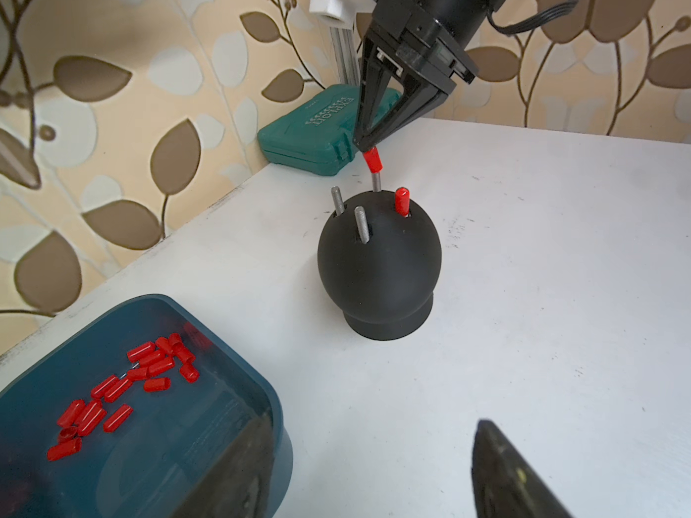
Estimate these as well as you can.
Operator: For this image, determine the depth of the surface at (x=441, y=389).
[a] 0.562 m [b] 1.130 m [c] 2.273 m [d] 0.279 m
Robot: d
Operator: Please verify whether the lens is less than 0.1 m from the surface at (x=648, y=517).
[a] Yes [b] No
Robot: b
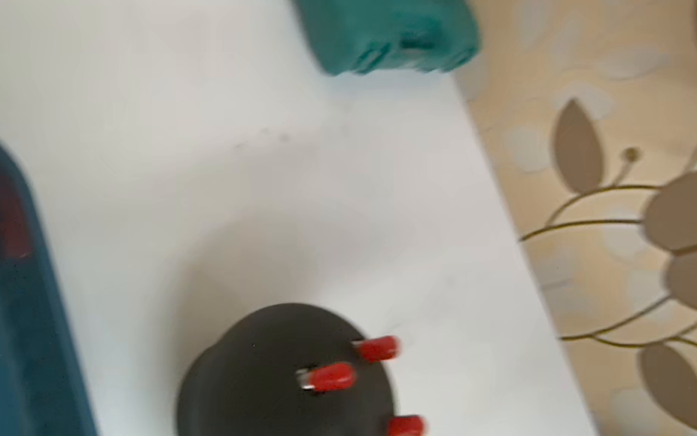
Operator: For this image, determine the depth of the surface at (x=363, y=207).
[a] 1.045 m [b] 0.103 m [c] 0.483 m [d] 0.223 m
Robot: c
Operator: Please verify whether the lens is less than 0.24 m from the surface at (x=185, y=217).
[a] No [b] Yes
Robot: a
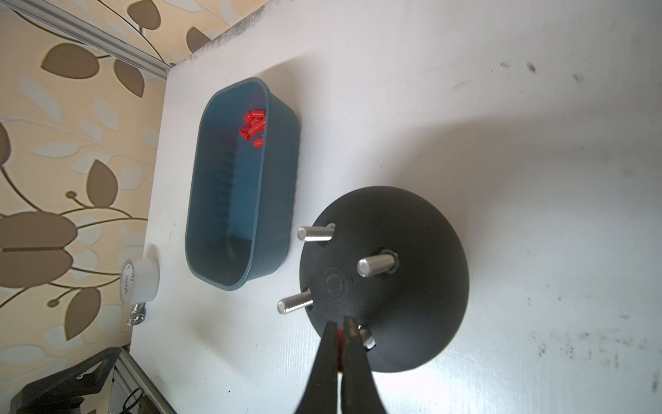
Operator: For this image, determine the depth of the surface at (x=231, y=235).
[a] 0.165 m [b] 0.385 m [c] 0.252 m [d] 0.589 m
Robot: b
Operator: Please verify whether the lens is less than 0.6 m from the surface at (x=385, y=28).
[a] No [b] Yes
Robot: b
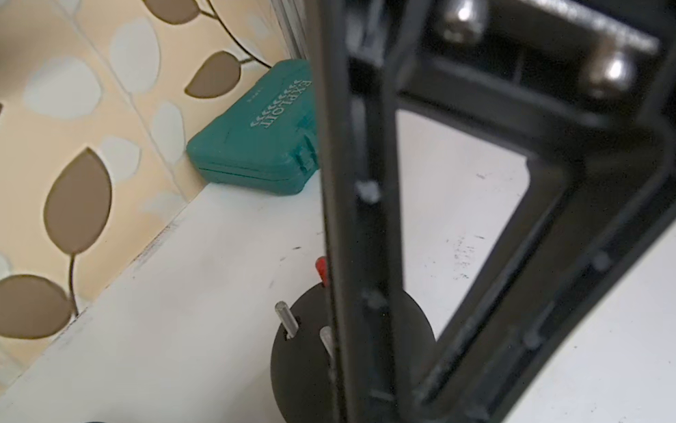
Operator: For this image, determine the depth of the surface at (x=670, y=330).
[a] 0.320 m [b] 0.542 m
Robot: a
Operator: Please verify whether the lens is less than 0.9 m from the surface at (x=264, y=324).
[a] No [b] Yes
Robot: b
